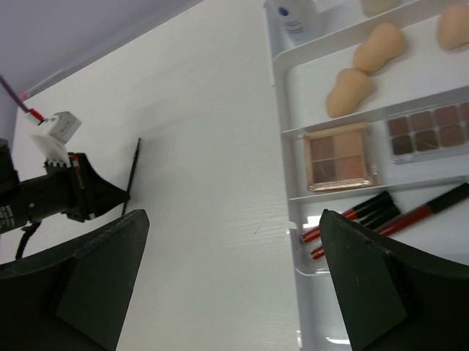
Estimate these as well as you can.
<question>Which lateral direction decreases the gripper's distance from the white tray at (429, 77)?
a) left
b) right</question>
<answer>b</answer>
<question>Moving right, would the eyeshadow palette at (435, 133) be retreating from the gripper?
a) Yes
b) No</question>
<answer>a</answer>
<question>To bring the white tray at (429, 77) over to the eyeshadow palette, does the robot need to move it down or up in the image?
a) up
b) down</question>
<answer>b</answer>
